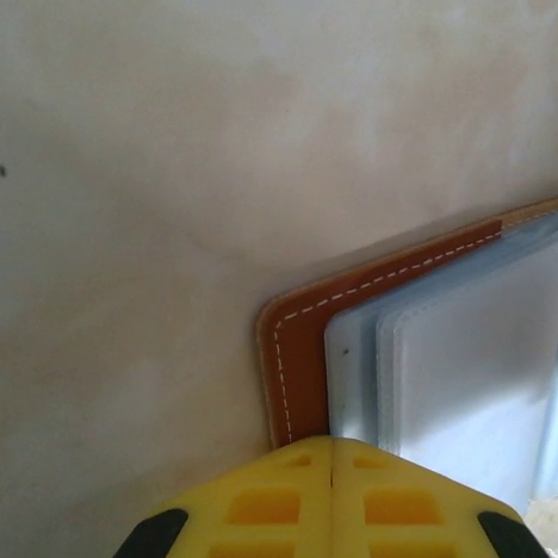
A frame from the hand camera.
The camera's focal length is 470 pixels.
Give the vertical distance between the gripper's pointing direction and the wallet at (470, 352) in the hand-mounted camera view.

up by 1.8 cm

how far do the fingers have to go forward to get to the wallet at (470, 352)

~1.2 cm

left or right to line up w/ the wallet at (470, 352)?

right

